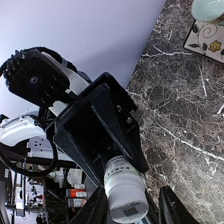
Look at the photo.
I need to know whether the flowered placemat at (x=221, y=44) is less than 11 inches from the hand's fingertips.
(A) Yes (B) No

(B)

